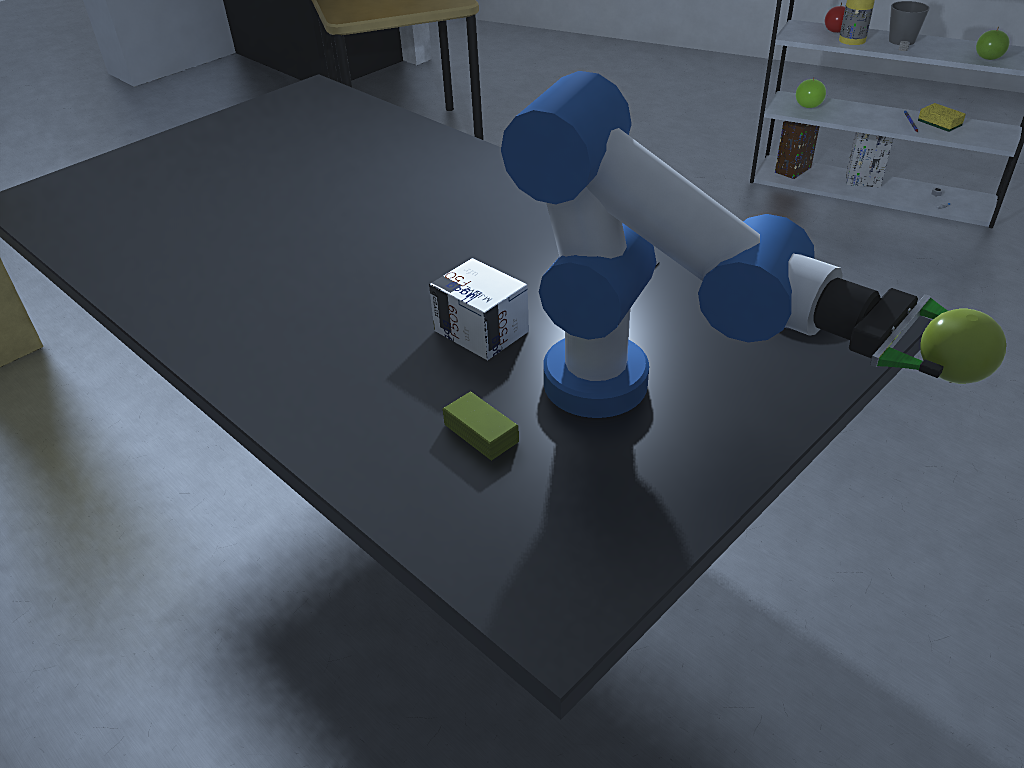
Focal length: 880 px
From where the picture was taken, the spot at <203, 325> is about 1099mm away.
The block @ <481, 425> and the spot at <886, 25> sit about 2838mm from each other.
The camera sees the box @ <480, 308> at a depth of 984mm.
